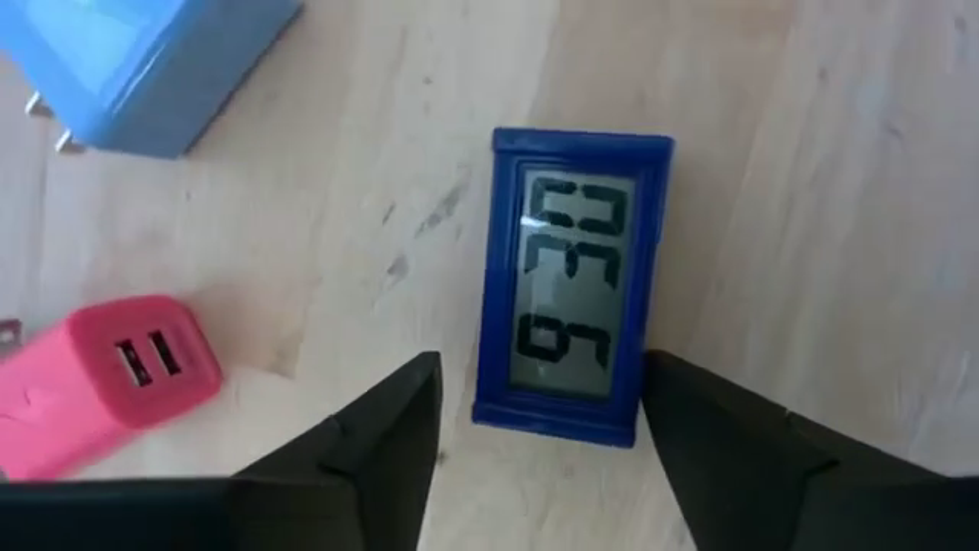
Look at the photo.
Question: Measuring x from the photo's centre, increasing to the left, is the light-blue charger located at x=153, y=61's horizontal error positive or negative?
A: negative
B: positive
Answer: B

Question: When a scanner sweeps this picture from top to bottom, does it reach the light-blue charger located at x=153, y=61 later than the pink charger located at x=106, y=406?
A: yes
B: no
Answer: B

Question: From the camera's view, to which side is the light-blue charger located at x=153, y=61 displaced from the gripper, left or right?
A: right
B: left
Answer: B

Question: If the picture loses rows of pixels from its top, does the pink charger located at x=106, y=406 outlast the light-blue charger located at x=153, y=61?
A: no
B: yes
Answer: B

